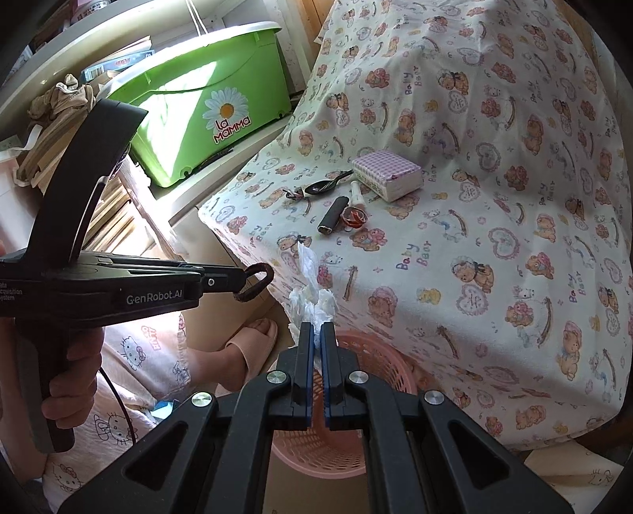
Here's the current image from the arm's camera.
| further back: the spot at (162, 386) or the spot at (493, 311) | spot at (162, 386) |
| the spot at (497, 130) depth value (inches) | 7 |
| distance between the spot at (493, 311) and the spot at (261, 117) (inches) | 23 |
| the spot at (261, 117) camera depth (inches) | 19 |
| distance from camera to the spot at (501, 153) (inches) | 8 |
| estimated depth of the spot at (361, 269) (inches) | 8 |
